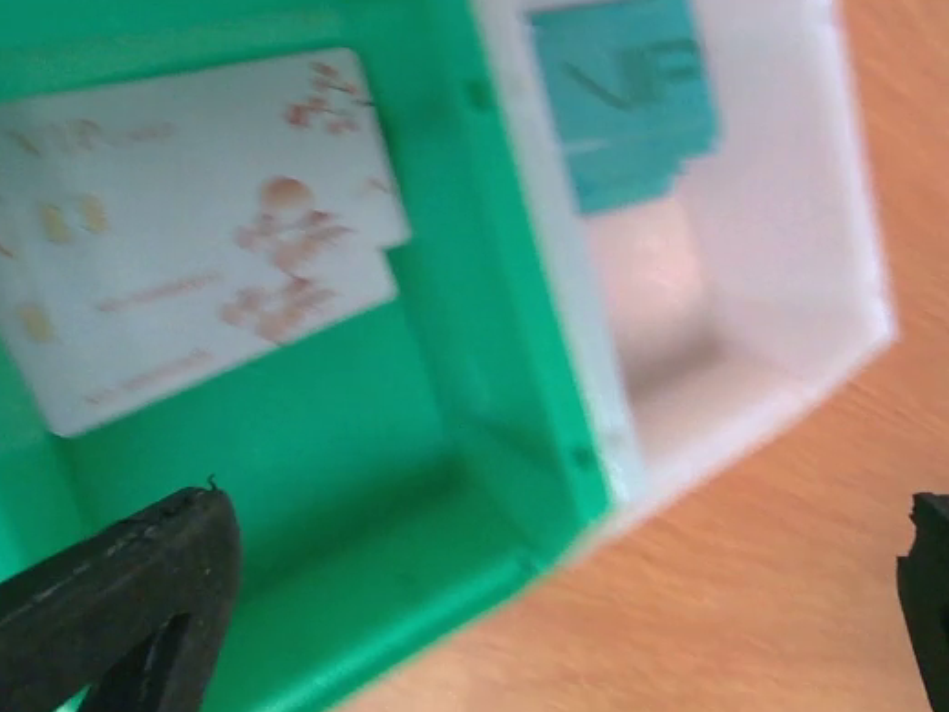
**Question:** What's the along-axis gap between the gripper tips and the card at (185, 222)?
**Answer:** 0.089 m

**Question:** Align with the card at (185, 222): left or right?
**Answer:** left

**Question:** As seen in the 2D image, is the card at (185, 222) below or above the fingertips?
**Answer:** above

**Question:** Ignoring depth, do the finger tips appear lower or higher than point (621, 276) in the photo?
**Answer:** lower

